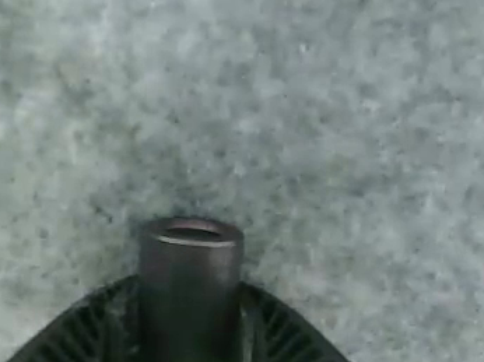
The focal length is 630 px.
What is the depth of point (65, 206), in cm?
11.6
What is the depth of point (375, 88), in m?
0.11
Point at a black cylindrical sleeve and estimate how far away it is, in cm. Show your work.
Location: (188, 266)
Edge pixels: (139, 319), (239, 324)
Span in the image = √((239 − 139)² + (324 − 319)²) = 100 px
Real span ≈ 1.8 cm
Distance from the camera = focal length × real span ÷ span in the image = 630 × 1.8 ÷ 100 = 11.3 cm
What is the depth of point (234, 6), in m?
0.11
